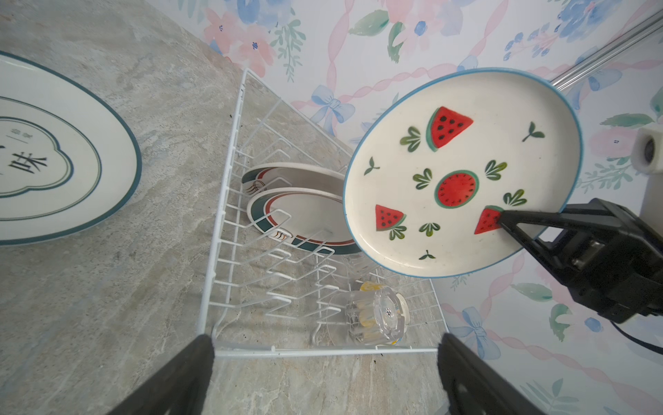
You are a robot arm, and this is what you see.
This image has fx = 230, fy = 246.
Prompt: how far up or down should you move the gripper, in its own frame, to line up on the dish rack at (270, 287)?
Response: 15 centimetres down

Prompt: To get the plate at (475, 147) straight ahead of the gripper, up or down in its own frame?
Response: up

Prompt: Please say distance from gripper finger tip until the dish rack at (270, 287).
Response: 26 centimetres

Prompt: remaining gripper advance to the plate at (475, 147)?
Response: 15 centimetres

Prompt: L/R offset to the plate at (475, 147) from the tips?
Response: 14 centimetres right

